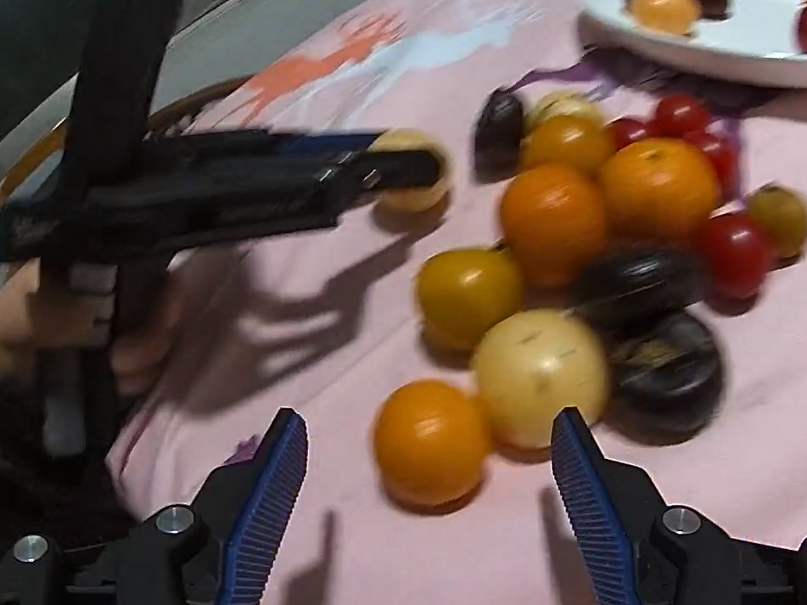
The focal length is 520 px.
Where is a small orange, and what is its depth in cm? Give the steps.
Pixel: (552, 219)
Edges: (507, 246), (601, 199)
Span in the image = sqrt((601 - 507)^2 + (246 - 199)^2) = 105 px
Actual span ≈ 3.8 cm
Depth = focal length * actual span / span in the image = 520 * 3.8 / 105 = 18.8 cm
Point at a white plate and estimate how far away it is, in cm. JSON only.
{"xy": [764, 8], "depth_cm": 29.1}
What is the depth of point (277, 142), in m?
0.239
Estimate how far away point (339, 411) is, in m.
0.190
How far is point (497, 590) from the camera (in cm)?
12.8
